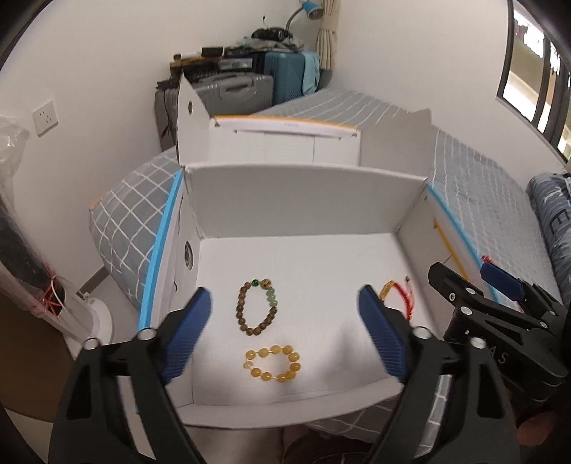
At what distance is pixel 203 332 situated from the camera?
219 millimetres

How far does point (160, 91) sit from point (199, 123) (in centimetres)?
51.6

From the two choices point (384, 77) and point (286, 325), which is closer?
point (286, 325)

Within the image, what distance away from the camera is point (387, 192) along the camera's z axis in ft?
0.92

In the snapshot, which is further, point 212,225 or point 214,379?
point 212,225

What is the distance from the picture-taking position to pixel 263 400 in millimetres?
179

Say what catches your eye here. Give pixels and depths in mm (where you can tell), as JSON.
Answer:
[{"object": "white box", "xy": [307, 200], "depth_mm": 275}, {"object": "brown bracelet", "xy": [255, 307]}]

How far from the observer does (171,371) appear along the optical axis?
0.06 meters

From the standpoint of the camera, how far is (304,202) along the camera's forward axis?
0.28m

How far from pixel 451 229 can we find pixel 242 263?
0.28 m

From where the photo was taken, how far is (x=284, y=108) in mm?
776

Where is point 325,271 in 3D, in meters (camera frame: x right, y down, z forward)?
(0.056, 0.049, 0.291)

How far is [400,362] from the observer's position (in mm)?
60

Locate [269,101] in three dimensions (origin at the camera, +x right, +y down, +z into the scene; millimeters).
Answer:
(-64, -578, 828)

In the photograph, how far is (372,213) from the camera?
0.31 m

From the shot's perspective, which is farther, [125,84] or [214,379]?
[125,84]

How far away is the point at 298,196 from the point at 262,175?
0.184ft

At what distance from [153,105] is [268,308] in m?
0.86
